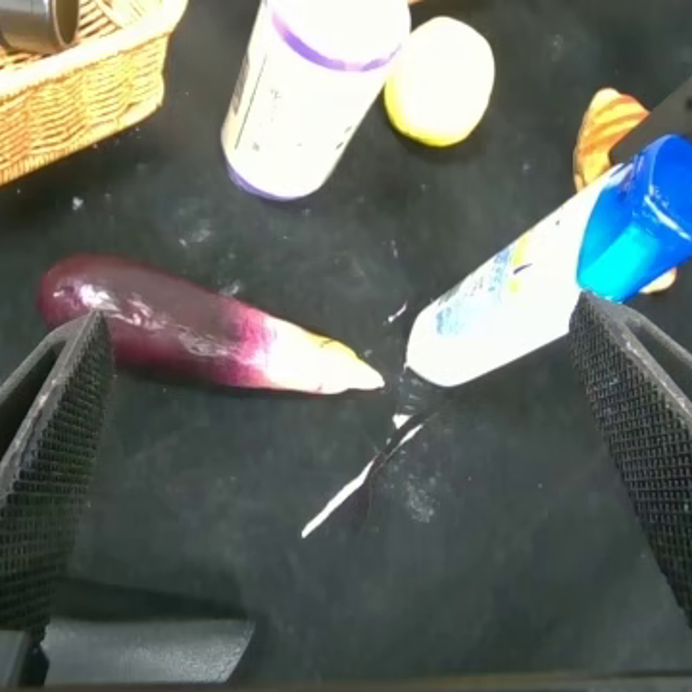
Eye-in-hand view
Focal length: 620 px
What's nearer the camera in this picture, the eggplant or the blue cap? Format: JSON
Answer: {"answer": "blue cap"}
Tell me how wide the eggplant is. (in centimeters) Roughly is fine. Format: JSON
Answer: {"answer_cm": 4}
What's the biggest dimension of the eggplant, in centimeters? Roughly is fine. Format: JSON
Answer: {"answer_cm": 15}
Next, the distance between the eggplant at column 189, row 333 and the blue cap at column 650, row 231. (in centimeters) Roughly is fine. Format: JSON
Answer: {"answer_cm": 18}
